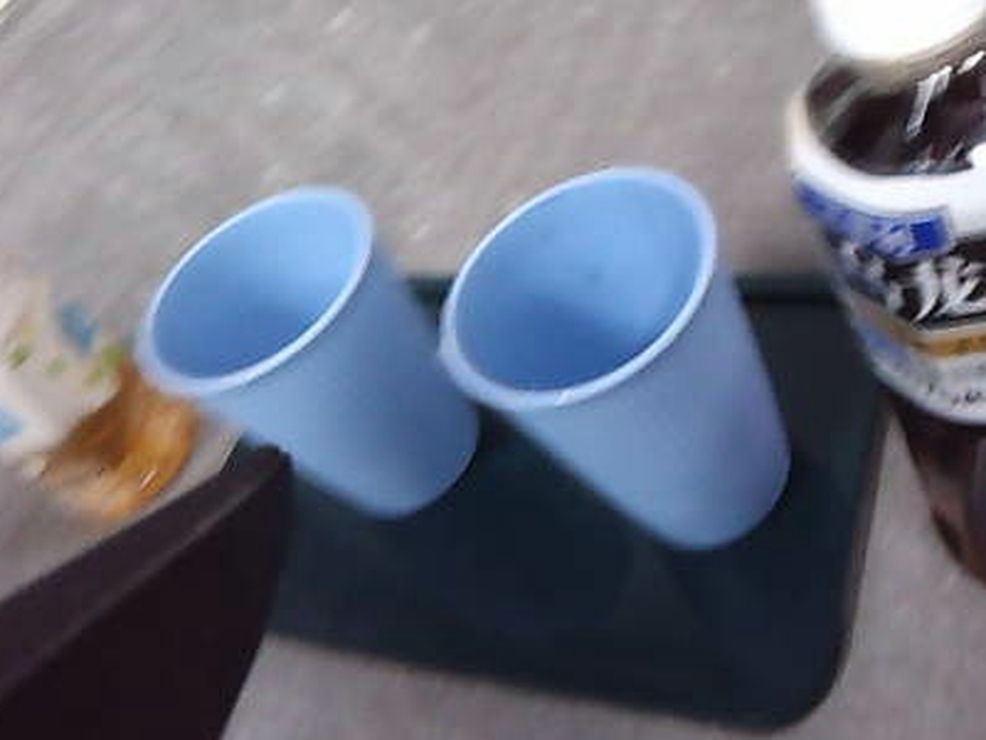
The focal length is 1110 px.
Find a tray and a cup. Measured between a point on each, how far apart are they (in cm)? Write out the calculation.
Tray: pixel (518, 583), depth ≈ 37.6 cm
Cup: pixel (294, 368), depth ≈ 34.1 cm
Gap in the image plane ≈ 10.1 cm
Depth gap = 37.6 - 34.1 = 3.5 cm
Straight-line distance = sqrt(gap in the image plane^2 + depth gap^2) = sqrt(10.1^2 + 3.5^2) = 10.7 cm
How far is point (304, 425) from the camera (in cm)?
36.0
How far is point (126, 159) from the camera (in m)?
0.687
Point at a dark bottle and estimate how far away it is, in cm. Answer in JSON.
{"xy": [945, 146], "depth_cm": 19.9}
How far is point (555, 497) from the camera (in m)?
0.395
